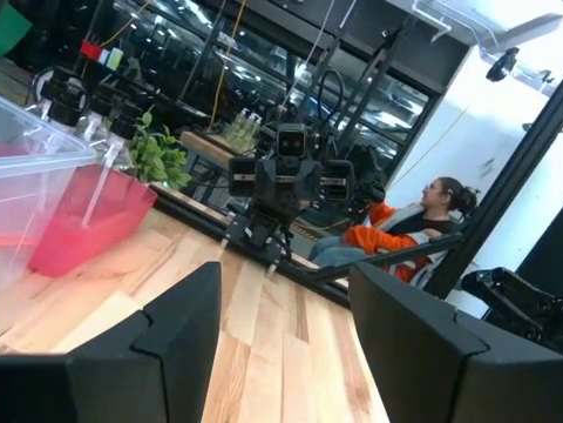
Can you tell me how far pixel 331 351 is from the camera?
1.879 ft

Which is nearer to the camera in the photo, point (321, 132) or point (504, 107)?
point (321, 132)

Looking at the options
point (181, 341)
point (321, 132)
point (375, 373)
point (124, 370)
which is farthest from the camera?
point (321, 132)

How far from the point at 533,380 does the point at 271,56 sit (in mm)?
4242

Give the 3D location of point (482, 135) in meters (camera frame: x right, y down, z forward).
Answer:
(2.139, -0.807, 4.208)

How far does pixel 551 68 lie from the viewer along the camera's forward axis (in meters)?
3.784

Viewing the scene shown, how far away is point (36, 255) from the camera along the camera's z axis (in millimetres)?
379

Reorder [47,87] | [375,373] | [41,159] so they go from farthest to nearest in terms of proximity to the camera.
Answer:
[47,87] > [41,159] > [375,373]

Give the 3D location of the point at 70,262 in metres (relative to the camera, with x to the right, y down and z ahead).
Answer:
(-0.234, 0.057, 0.404)

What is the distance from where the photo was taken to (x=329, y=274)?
2.552ft

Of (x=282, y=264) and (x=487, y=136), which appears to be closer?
(x=282, y=264)

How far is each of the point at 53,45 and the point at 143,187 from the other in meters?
4.505

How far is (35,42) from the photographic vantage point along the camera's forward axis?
4.003 metres

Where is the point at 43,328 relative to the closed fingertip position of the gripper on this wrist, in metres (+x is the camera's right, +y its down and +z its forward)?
(-0.215, 0.085, 0.213)

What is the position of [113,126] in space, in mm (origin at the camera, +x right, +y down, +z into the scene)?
(-210, -106, 459)

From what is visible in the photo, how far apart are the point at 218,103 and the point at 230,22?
825 mm

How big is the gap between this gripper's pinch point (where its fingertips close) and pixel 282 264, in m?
0.663

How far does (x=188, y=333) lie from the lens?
7.0 cm

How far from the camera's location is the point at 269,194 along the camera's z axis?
596 millimetres

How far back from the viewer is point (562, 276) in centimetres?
240.4

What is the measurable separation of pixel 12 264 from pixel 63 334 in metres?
0.083

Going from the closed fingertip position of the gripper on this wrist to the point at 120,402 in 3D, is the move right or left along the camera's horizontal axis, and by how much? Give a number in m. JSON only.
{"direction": "left", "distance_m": 0.021}

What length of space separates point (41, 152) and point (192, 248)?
32.9cm

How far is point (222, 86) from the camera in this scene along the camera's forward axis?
3.987 metres

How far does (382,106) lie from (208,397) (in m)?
4.501

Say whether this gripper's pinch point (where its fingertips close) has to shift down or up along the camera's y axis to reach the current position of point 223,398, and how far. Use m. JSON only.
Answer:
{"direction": "down", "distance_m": 0.162}

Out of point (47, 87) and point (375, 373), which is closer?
point (375, 373)
